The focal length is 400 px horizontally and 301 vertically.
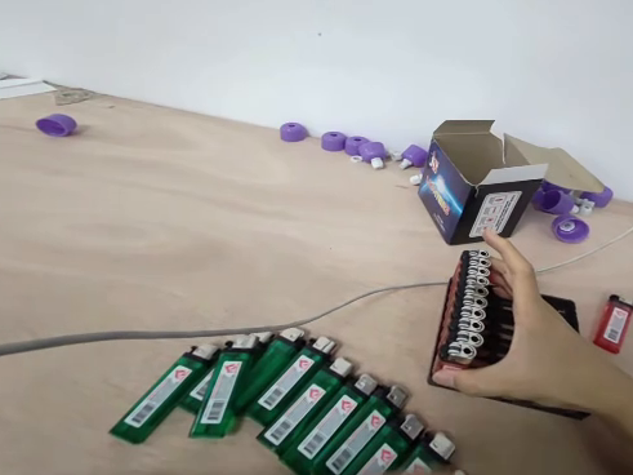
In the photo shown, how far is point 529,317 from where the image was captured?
278 millimetres

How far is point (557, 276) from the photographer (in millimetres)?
409

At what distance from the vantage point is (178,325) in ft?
1.317

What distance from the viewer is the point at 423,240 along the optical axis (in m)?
0.451

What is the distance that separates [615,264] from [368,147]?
372 millimetres

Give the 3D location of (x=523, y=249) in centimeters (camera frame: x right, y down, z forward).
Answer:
(24.2, 2.1, 44.7)

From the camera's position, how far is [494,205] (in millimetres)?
383

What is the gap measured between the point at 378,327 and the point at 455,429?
110 mm

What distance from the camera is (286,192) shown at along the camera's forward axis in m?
0.519

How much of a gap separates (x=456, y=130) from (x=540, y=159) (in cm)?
11.3

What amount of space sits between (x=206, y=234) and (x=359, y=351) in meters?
0.226

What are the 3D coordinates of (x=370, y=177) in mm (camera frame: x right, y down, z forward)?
(74, -109, 544)

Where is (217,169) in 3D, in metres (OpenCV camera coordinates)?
(-0.129, -0.123, 0.564)

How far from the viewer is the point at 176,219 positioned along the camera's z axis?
19.24 inches

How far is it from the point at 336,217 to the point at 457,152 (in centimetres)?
17.6

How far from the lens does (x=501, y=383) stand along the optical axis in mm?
277

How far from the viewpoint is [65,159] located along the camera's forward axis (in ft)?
1.933
